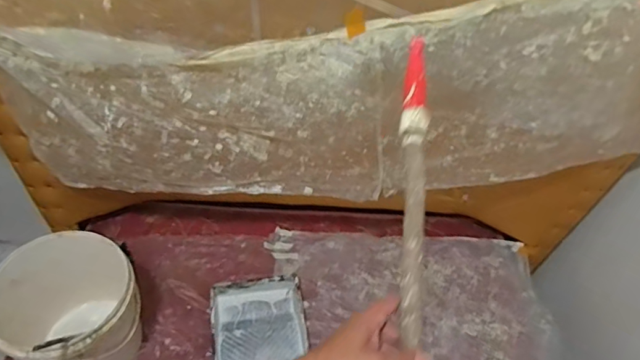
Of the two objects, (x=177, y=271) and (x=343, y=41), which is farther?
(x=177, y=271)

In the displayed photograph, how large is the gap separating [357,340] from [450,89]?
82.4 cm

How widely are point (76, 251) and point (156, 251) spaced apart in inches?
12.45

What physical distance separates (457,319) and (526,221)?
0.411 meters

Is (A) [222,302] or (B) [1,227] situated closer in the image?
(A) [222,302]

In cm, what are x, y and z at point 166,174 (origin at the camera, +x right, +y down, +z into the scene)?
(-40.5, -1.5, 116.2)

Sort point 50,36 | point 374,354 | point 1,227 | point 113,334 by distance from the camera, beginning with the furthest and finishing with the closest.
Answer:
point 1,227 > point 113,334 > point 50,36 > point 374,354

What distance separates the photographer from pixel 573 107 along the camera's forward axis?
1.090 meters

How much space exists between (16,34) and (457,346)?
1.415 metres

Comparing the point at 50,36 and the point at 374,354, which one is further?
the point at 50,36

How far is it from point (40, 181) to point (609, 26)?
1561mm

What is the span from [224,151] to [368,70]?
429mm

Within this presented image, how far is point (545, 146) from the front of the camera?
1151 mm

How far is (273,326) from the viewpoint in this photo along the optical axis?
1344 millimetres

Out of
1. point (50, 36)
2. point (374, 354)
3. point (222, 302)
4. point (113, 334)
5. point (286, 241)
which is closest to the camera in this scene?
point (374, 354)

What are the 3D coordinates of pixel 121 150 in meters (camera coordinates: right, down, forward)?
(-0.489, -0.074, 1.085)

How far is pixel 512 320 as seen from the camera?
141.5cm

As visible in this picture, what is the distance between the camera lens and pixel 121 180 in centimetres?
121.4

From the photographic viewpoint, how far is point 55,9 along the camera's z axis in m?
0.949

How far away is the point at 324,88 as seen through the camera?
106.7cm

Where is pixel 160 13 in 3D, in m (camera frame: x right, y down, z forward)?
(-0.363, -0.380, 0.995)

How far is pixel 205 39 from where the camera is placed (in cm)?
107.8

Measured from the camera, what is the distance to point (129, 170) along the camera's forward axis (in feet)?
3.814
